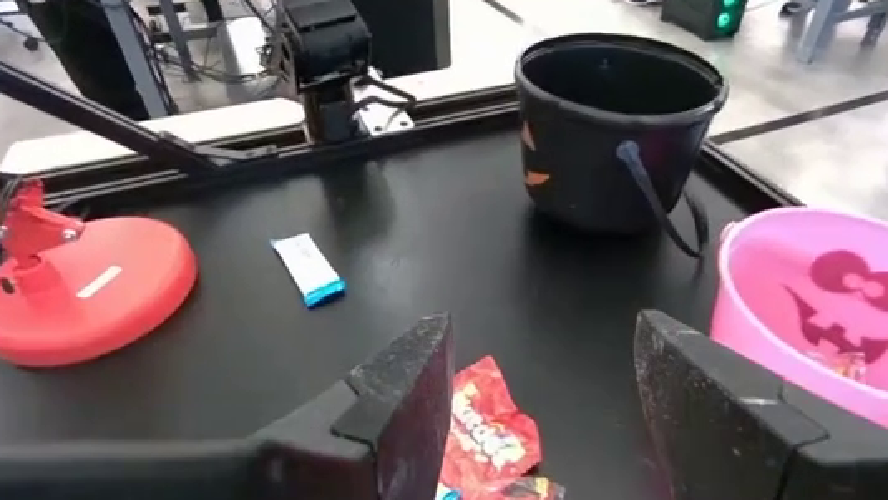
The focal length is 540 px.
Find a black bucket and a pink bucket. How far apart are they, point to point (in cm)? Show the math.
Black bucket: pixel (623, 95), depth ≈ 53.4 cm
Pink bucket: pixel (852, 308), depth ≈ 35.7 cm
Offset across the image ≈ 22.1 cm
Depth offset = 53.4 - 35.7 = 17.7 cm
Straight-line distance = sqrt(offset across the image^2 + depth offset^2) = sqrt(22.1^2 + 17.7^2) = 28.3 cm
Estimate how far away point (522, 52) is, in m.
0.472
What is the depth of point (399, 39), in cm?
231.8
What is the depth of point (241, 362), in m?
0.387
